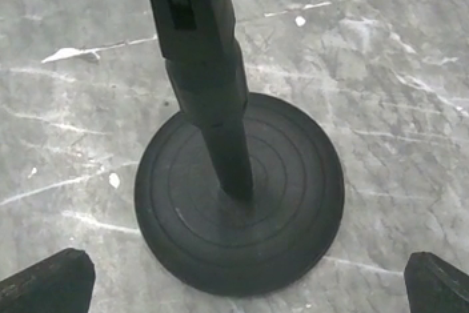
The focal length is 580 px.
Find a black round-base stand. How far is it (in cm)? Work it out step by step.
Location: (237, 247)
Edges: (138, 225), (341, 172)
Apparent size = √((341 - 138)² + (225 - 172)²) = 210 px
Real size ≈ 10.8 cm
Depth = focal length × real size / apparent size = 580 × 10.8 / 210 = 29.8 cm
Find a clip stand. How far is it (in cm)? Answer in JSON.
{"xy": [237, 183], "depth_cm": 27.4}
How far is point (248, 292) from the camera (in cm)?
28.7
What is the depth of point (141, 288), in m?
0.296
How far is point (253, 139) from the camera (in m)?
0.303
